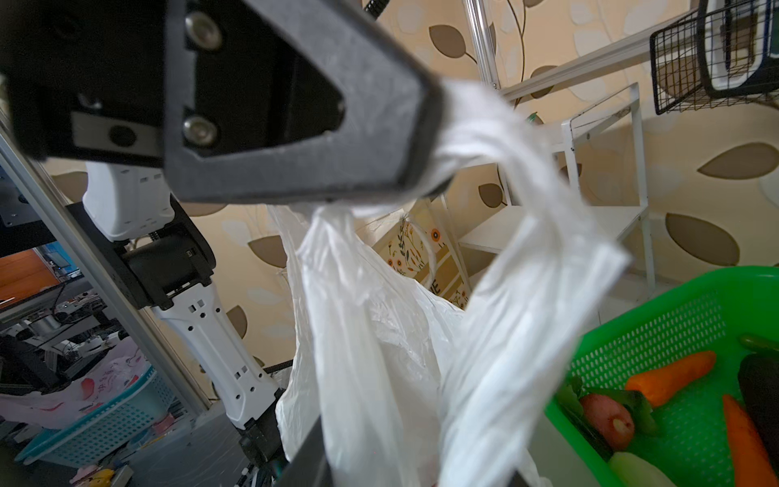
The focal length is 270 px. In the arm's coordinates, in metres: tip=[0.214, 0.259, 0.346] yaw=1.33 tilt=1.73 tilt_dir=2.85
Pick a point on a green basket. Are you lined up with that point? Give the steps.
Green basket: at (688, 459)
Going straight down, the gripper lands at: (396, 391)
Error right in the image ≈ 0.231 m
Error up in the image ≈ 0.140 m (measured in the arm's xy plane; from this camera angle, the point appears below the landing spot)
Image right, in the arm's axes = (cos(yaw), sin(yaw)) = (cos(1.33), sin(1.33)) = (0.238, 0.971)
Image up, in the arm's axes = (-sin(yaw), cos(yaw)) = (-0.971, 0.238)
Move = error right × image right + error up × image up = 0.231 × (0.238, 0.971) + 0.140 × (-0.971, 0.238) = (-0.081, 0.258) m
New position = tip + move = (0.214, 0.259) + (-0.081, 0.258) = (0.133, 0.517) m
Length of the move = √((-0.081)² + 0.258²) = 0.270 m
Lined up (within 0.02 m)? 0.270 ≥ 0.02, so no
